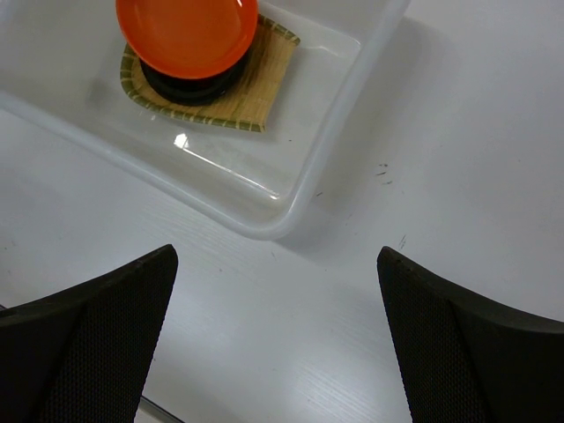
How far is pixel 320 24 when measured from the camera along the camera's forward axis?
440mm

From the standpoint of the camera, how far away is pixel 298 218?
1.034ft

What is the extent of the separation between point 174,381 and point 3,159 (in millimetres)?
399

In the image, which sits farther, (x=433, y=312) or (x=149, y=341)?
(x=149, y=341)

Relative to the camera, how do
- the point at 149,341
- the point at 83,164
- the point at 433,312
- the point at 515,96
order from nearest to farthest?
1. the point at 433,312
2. the point at 149,341
3. the point at 515,96
4. the point at 83,164

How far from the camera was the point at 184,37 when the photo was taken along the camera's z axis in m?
0.39

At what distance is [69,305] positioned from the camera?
0.08 m

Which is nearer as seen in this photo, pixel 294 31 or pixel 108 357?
pixel 108 357

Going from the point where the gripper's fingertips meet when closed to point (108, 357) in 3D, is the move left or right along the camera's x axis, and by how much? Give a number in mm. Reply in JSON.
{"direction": "left", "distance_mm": 44}

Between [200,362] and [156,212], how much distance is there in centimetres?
20.4

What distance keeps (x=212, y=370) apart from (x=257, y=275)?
135 millimetres

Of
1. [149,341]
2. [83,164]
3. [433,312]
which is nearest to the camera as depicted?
[433,312]

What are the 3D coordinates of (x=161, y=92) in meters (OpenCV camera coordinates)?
(-0.160, -0.146, 0.429)

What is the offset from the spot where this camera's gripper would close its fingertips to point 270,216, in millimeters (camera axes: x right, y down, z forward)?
(-12, -12, 170)

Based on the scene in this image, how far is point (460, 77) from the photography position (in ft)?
1.40

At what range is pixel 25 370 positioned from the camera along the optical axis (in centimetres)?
6.5

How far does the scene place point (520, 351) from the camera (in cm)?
5.6

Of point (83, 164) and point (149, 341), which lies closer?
point (149, 341)

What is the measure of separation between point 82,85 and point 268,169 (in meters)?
0.30

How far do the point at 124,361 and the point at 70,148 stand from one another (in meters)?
0.48

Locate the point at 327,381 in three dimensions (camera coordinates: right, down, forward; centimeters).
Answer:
(4.6, 21.1, 42.2)

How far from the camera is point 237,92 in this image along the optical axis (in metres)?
0.43

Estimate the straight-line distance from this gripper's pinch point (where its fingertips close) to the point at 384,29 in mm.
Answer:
269

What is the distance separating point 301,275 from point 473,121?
0.934ft

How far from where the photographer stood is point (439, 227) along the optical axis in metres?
0.42

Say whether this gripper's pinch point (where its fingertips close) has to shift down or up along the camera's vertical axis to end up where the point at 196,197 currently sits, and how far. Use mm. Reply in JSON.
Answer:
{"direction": "up", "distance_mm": 30}

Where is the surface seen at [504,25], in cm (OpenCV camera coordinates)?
(26.6, -22.6, 42.3)
